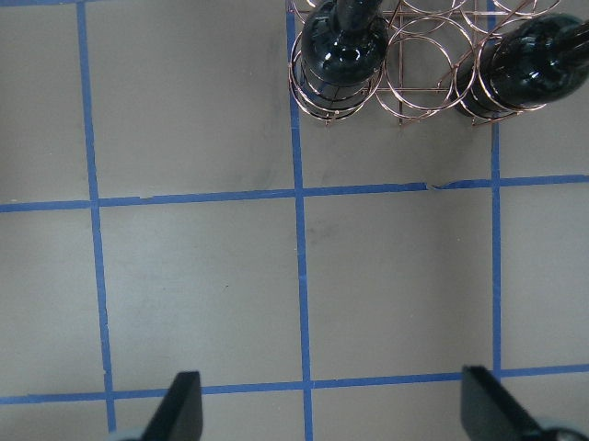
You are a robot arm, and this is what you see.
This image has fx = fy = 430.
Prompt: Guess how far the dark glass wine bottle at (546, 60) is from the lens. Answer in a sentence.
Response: Its depth is about 0.331 meters.

